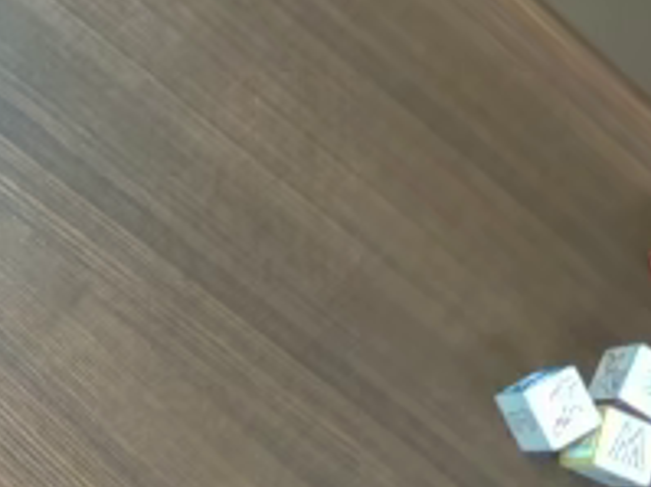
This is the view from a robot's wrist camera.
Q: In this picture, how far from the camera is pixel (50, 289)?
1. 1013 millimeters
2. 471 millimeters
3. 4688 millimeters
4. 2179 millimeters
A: 2
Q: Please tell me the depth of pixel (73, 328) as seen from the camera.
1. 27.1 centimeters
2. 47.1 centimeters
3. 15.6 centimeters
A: 2
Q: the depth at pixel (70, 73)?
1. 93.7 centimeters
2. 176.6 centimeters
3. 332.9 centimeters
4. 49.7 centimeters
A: 4
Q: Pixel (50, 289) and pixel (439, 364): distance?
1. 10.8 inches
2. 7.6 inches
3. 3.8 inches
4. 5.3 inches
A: 2
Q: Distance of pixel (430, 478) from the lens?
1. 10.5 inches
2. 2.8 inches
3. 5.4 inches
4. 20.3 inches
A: 4
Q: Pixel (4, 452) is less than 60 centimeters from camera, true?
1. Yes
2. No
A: 1
